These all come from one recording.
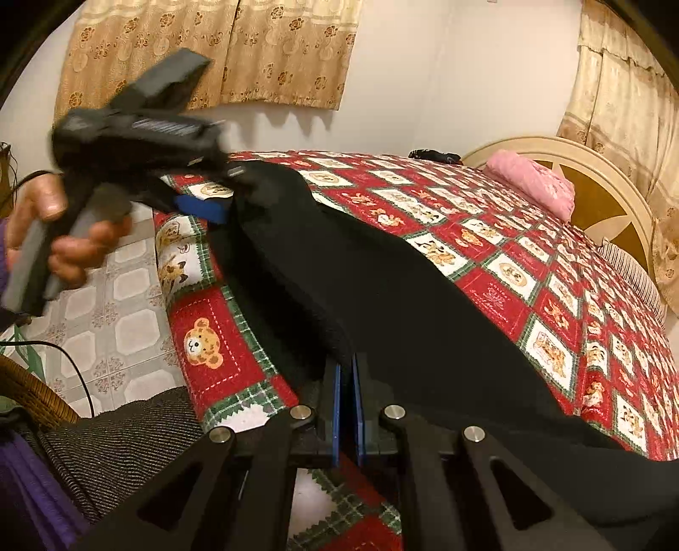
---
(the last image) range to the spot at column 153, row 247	1091 millimetres
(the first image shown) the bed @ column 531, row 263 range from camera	365 millimetres
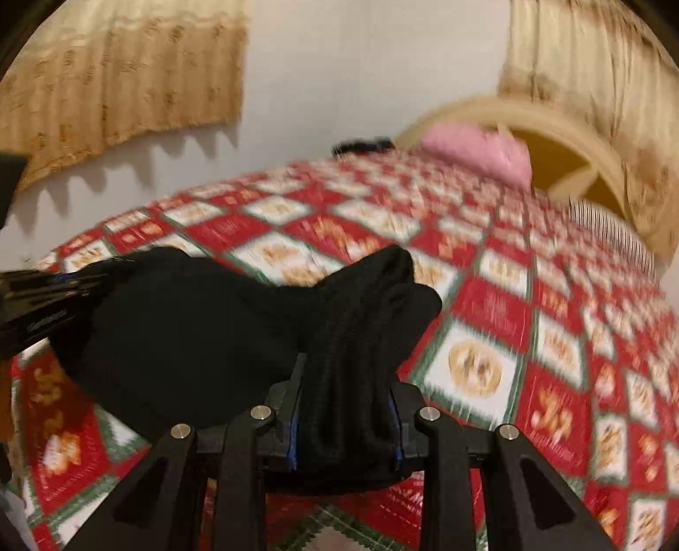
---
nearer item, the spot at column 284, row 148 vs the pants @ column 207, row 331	The pants @ column 207, row 331
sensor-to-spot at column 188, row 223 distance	354 millimetres
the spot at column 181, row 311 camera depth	167 millimetres
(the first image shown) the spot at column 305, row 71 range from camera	999 millimetres
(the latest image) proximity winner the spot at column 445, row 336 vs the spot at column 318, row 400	The spot at column 318, row 400
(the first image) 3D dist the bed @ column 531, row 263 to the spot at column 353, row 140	1574 millimetres
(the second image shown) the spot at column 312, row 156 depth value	1771 millimetres
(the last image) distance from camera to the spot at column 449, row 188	725 millimetres
